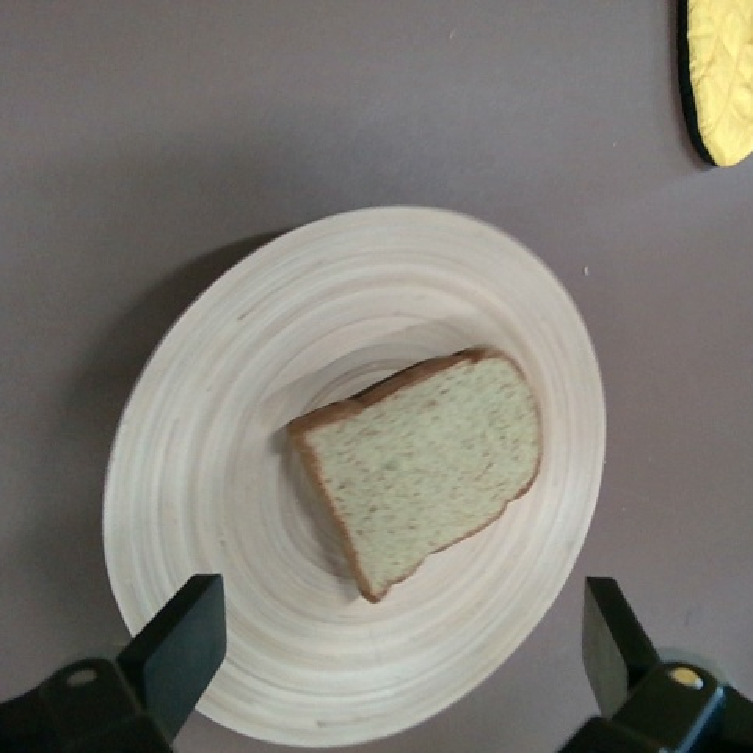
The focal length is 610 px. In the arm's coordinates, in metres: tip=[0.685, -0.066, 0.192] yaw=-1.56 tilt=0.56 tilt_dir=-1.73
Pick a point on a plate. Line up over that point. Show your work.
Plate: pixel (355, 297)
Where the gripper would land: (243, 455)
Gap right in the picture ≈ 0.063 m
Gap up in the picture ≈ 0.079 m
Picture right, in the arm's axes = (cos(yaw), sin(yaw)) = (cos(-1.56), sin(-1.56)) = (0.011, -1.000)
Picture up, in the arm's axes = (-sin(yaw), cos(yaw)) = (1.000, 0.011)
Move = gap right × picture right + gap up × picture up = 0.063 × (0.011, -1.000) + 0.079 × (1.000, 0.011) = (0.080, -0.062) m
New position = tip + move = (0.685, -0.066) + (0.080, -0.062) = (0.765, -0.128) m
Distance to move = √(0.080² + (-0.062)²) = 0.101 m
Lined up to begin with (within 0.02 m)? 0.101 ≥ 0.02, so no
